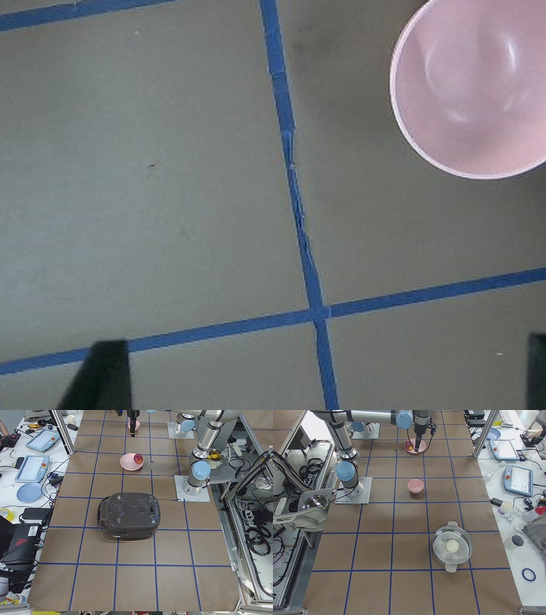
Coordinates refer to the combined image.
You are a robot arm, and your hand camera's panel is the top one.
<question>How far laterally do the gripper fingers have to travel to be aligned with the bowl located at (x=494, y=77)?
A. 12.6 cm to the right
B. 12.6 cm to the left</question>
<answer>A</answer>
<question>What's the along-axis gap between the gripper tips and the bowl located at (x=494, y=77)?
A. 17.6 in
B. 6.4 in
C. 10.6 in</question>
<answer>C</answer>
